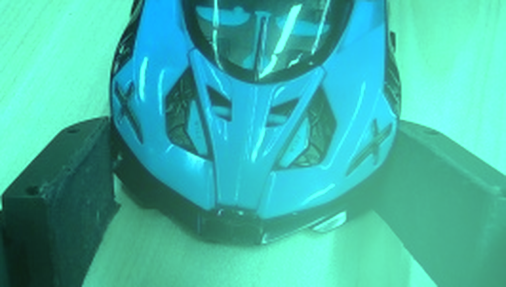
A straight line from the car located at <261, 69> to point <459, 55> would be 8 cm long.
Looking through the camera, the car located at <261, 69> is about 9 cm away.
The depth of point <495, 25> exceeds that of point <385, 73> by 5 cm.
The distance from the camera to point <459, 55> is 13 cm.
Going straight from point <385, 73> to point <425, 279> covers 5 cm.
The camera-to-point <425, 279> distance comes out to 10 cm.
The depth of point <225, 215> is 8 cm.
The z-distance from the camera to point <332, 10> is 9 cm.
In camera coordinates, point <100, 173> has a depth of 8 cm.
